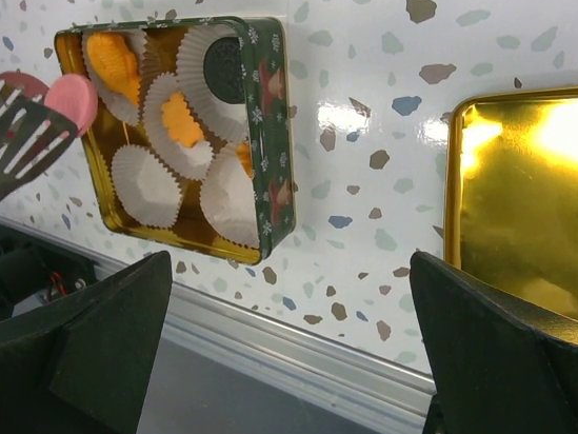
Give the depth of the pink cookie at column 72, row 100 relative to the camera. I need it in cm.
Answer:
28.8
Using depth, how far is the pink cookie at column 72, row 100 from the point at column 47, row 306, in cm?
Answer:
23.8
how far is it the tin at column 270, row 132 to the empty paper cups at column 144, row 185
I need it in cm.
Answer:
15.4
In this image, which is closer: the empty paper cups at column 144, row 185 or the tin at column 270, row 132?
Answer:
tin
